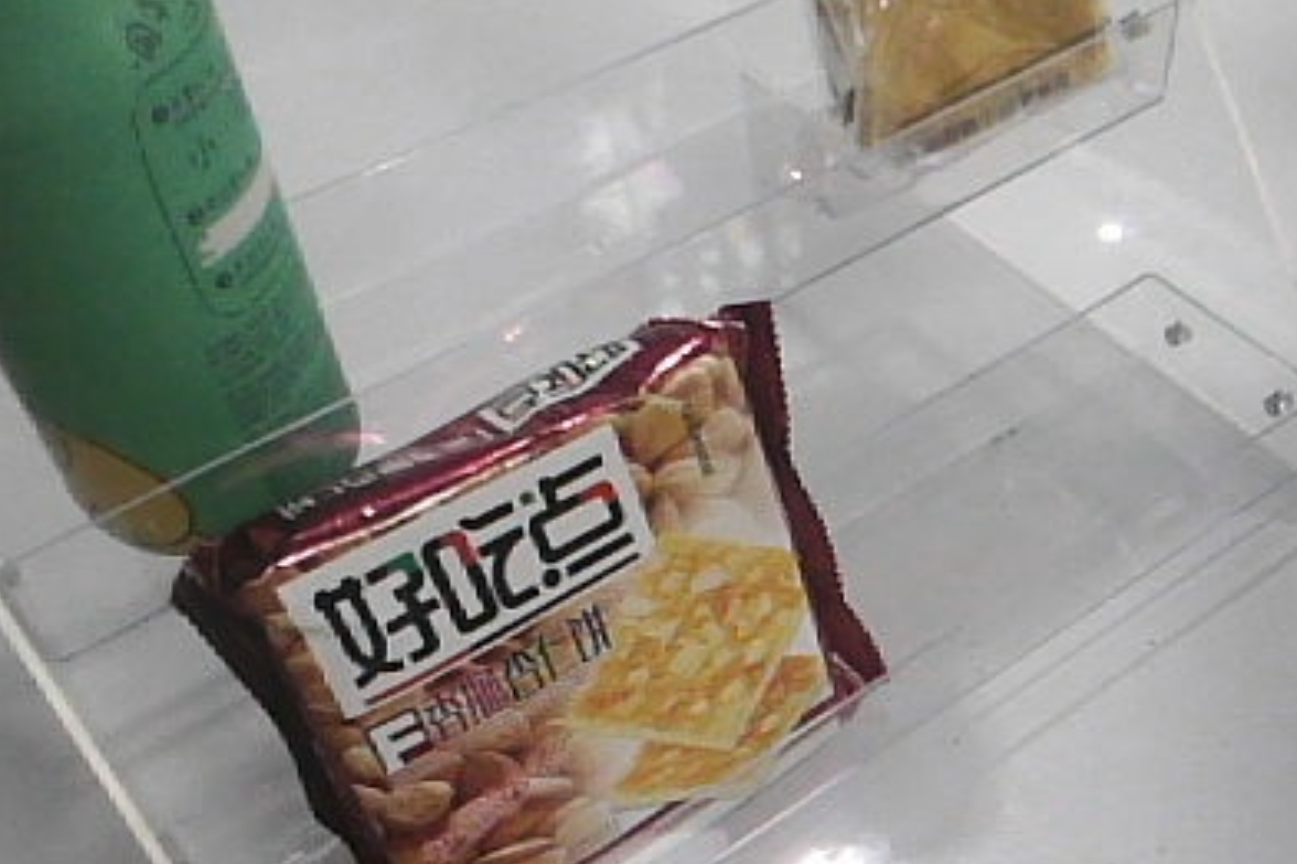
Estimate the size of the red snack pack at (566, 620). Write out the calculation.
Real span ≈ 13.5 cm
Edges: (295, 761), (806, 497)
Span in the image = √((806 - 295)² + (761 - 497)²) = 575 px
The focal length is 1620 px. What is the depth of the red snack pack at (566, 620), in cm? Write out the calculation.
Distance = focal length · real span / span in the image = 1620 · 13.5 / 575 = 38.0 cm
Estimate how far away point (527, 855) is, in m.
0.390
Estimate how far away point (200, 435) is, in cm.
34.2
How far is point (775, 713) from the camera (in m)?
0.423
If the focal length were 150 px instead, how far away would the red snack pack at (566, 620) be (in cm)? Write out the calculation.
Distance = focal length · real span / span in the image = 150 · 13.5 / 575 = 3.5 cm
